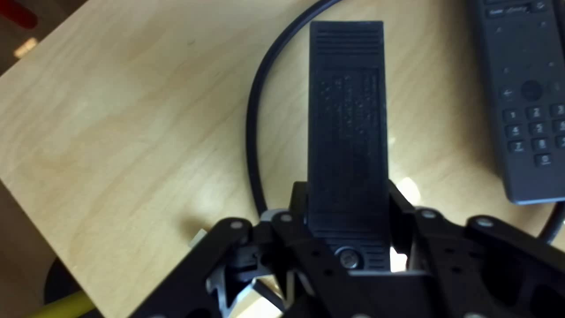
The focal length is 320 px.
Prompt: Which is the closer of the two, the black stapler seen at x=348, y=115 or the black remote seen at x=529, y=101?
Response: the black stapler

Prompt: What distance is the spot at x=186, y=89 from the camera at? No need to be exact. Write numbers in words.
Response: nine inches

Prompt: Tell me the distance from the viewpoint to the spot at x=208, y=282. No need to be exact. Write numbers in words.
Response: four inches

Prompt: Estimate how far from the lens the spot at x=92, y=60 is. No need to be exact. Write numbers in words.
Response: ten inches

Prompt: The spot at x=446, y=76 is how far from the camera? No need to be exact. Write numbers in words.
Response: nine inches

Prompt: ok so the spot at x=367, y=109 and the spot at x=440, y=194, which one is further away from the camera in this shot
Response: the spot at x=440, y=194

